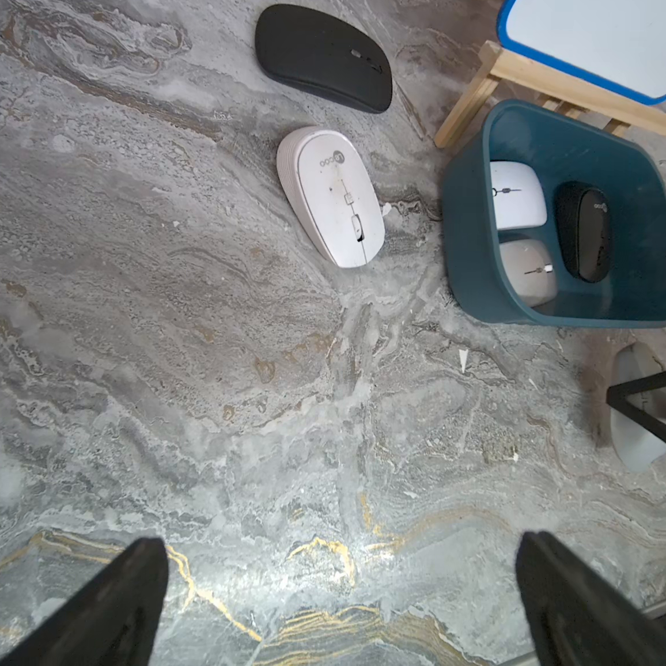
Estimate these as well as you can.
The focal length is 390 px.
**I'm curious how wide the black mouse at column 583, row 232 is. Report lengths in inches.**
approximately 2.1 inches

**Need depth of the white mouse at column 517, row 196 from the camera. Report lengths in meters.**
approximately 0.331 meters

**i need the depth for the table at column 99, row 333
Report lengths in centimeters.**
approximately 21.4 centimeters

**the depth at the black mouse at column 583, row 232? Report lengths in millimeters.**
approximately 372 millimeters

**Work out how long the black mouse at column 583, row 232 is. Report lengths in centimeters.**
approximately 9.3 centimeters

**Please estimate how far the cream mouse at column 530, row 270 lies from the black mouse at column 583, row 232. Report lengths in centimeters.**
approximately 9.4 centimeters

